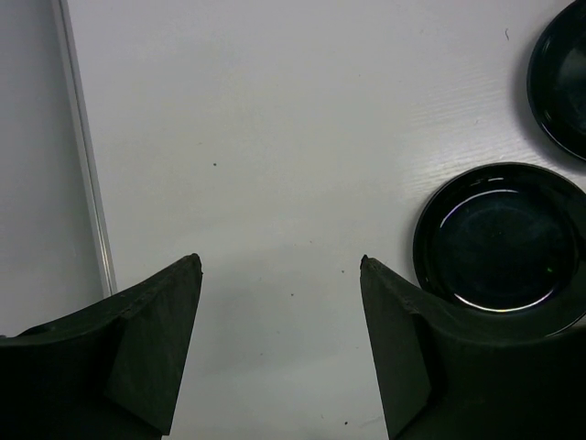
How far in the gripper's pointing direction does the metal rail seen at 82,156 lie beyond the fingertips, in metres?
That'd be 0.253 metres.
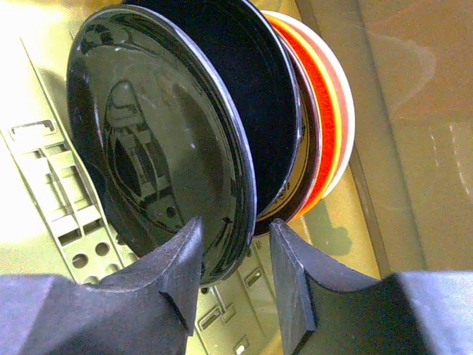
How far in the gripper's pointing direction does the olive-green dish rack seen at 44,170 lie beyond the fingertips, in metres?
That'd be 0.048 metres.
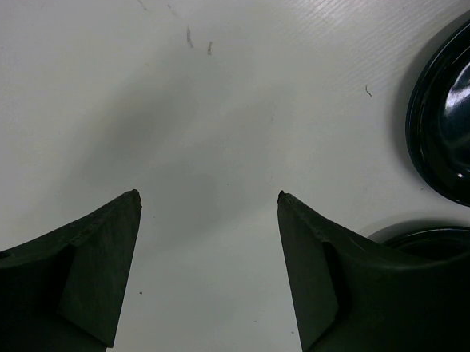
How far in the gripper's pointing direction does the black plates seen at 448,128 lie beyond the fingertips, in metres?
That'd be 0.078 metres.
